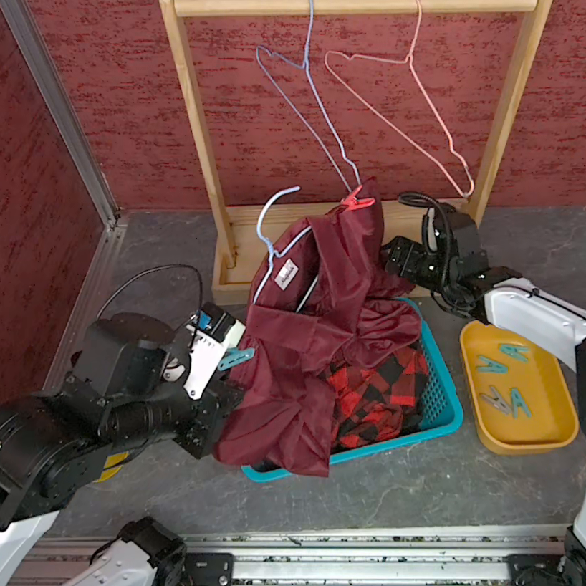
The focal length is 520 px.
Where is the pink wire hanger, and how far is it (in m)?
(466, 166), 0.777 m
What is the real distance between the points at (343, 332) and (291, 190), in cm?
34.5
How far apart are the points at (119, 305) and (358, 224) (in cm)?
60.9
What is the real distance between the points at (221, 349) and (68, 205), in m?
0.75
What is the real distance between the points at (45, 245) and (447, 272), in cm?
75.8
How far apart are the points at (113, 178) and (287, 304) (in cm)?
70.4
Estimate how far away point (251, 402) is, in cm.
63.0
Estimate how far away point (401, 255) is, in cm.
87.6
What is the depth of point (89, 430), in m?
0.43
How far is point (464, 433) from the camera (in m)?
0.90
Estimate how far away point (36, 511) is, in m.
0.38
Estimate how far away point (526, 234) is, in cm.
120.0
